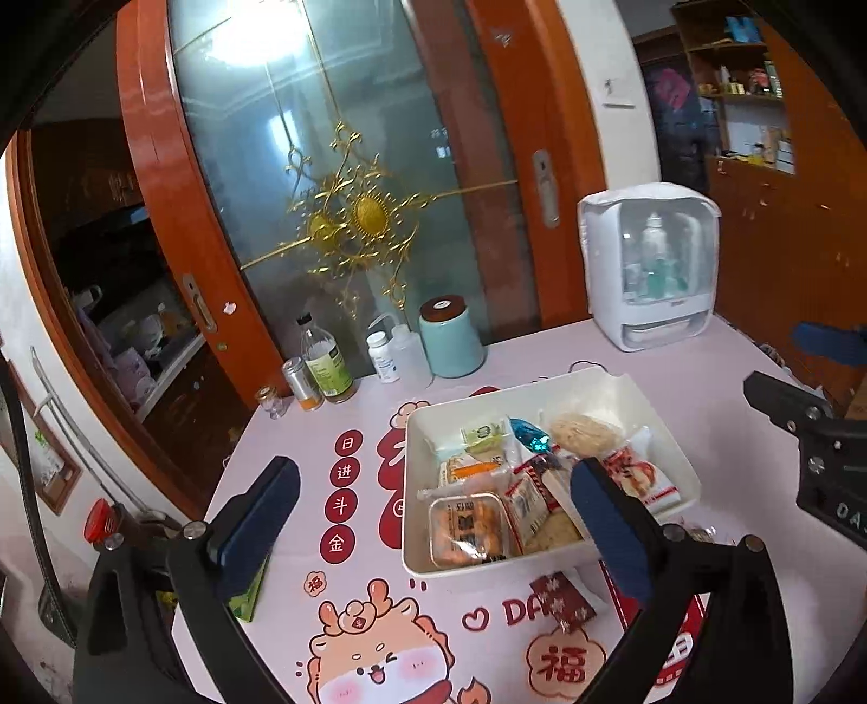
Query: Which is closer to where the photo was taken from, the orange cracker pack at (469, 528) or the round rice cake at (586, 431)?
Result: The orange cracker pack is in front.
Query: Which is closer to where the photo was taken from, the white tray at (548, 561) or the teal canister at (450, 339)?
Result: The white tray is in front.
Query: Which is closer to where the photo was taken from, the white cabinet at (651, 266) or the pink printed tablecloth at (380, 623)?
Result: The pink printed tablecloth is in front.
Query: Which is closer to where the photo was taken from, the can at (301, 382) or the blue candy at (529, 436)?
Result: The blue candy is in front.
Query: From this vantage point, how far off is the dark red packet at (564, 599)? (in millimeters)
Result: Around 260 millimeters.
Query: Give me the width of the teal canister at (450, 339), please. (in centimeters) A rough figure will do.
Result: Best guess: 10 centimeters.
